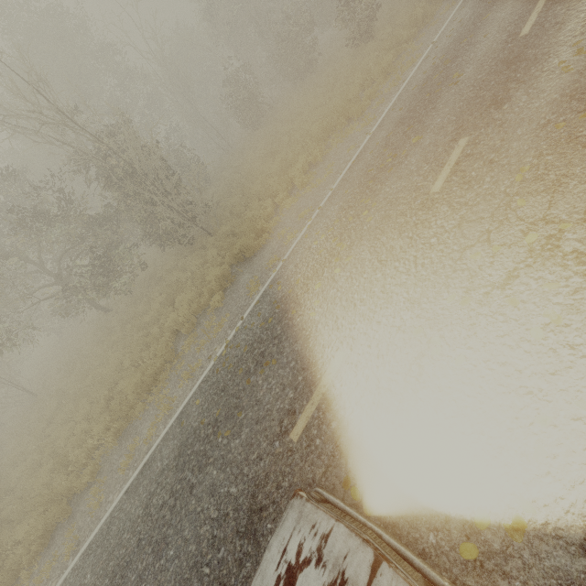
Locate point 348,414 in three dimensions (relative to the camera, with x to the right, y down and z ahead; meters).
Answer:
(0.75, 1.64, 3.96)

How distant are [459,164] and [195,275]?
942 centimetres

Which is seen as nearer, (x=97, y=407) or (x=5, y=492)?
(x=97, y=407)

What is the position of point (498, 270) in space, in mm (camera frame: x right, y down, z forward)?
(2680, -292, 3820)

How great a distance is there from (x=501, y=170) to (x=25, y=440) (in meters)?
20.0

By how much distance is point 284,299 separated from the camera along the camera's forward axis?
265 inches

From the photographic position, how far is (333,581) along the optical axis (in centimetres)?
219

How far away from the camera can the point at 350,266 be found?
19.1 ft

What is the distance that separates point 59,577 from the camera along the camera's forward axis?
6371mm

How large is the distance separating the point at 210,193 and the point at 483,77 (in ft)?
57.8

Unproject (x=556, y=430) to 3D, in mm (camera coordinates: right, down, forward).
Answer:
(2367, 1239, 2635)

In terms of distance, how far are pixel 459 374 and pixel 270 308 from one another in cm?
435

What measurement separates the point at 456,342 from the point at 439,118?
6.02m

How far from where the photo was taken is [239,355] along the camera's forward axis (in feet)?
21.6

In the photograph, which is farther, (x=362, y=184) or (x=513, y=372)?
(x=362, y=184)

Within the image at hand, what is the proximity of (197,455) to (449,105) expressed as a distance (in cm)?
947

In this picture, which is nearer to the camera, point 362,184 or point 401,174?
point 401,174

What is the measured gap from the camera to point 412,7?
595 inches

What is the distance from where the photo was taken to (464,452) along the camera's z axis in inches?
116

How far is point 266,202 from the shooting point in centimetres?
1187

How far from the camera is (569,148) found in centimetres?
422

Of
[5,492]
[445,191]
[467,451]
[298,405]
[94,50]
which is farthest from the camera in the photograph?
[94,50]

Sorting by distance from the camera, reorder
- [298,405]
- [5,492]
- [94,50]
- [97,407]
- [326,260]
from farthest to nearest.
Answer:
[94,50]
[5,492]
[97,407]
[326,260]
[298,405]
